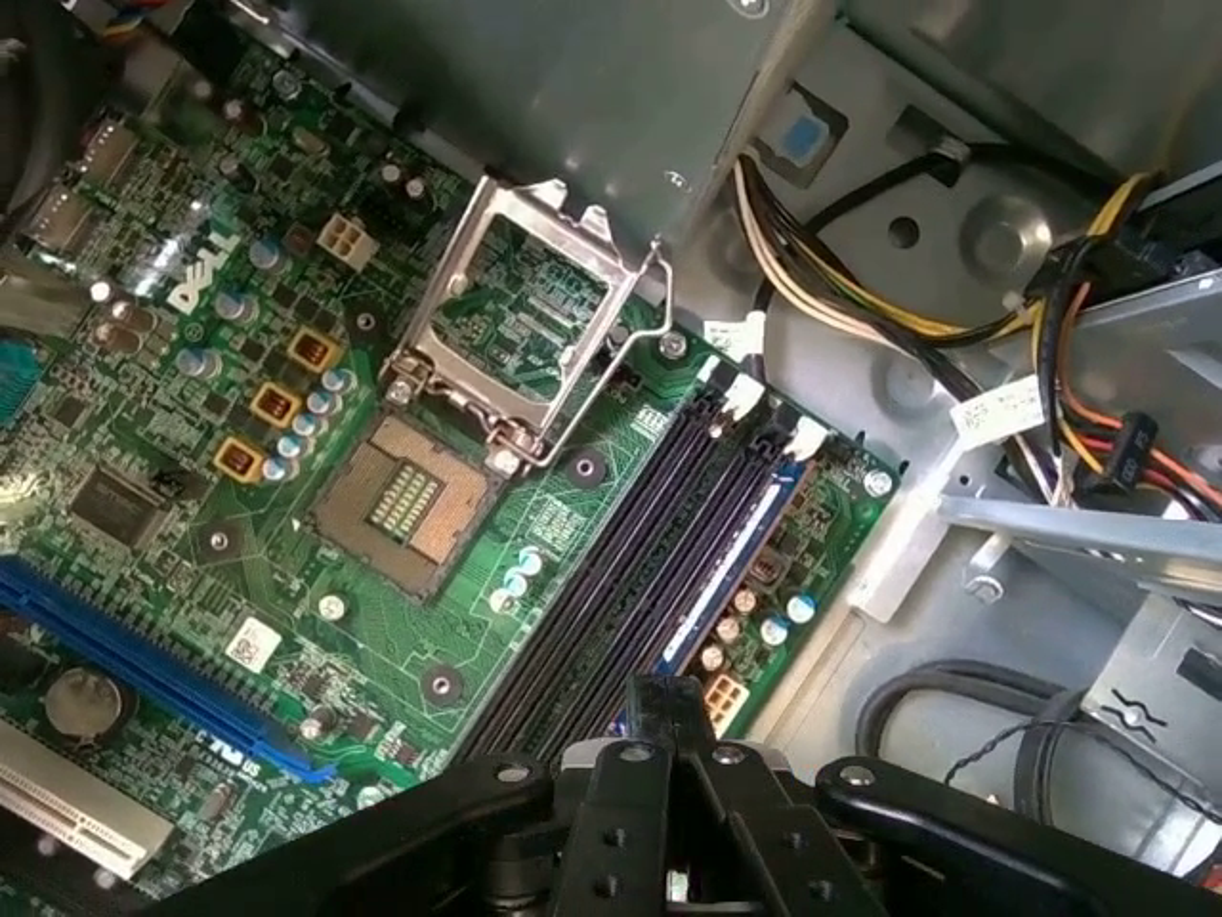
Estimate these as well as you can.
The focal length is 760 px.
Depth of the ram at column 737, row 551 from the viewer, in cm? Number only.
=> 19.2
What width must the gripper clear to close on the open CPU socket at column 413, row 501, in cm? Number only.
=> 4.1
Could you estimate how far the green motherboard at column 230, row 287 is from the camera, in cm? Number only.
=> 21.1
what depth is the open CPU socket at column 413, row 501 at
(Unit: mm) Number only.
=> 214
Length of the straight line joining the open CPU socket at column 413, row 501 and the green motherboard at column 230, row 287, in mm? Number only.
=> 79
